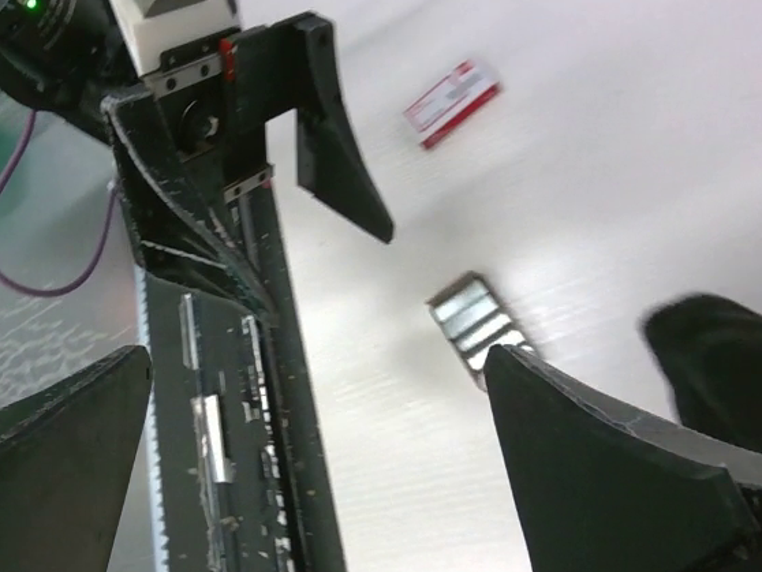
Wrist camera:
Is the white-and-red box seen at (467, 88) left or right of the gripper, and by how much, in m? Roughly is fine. Right: 0.11 m
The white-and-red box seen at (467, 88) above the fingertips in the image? Yes
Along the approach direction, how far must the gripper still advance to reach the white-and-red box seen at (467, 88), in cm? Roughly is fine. About 30 cm
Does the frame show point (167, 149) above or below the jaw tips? Above
